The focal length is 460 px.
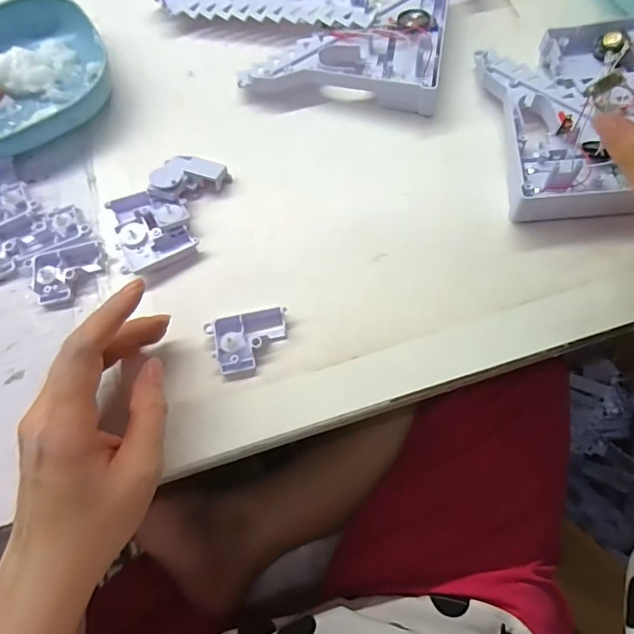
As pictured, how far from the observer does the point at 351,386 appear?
0.288m

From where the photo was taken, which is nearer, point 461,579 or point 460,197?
point 460,197

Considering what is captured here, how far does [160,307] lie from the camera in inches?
12.45

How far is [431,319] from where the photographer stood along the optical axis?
301 millimetres

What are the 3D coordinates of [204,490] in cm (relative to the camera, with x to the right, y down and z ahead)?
(-11.6, 18.0, 49.2)

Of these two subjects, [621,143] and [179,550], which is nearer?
[621,143]

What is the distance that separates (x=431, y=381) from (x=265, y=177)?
0.196 m

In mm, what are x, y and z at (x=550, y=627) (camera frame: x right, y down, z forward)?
(193, 256, 378)

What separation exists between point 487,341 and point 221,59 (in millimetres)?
322

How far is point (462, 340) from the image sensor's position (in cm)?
29.3

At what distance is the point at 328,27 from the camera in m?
0.383

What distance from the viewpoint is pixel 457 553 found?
378 millimetres

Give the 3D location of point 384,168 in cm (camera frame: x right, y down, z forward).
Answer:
(5.2, -11.4, 35.3)

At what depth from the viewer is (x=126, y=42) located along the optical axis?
413 millimetres

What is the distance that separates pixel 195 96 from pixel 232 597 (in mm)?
467

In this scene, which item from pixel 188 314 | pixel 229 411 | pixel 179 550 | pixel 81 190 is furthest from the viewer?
pixel 179 550

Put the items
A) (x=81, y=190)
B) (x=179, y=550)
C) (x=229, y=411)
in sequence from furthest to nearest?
(x=179, y=550) → (x=81, y=190) → (x=229, y=411)

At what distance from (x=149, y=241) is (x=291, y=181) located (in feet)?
0.369

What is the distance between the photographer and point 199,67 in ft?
1.306

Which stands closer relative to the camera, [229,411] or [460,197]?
[229,411]

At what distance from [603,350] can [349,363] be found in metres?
0.684

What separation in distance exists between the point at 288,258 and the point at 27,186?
20.5 centimetres

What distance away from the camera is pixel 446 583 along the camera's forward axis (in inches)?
14.76
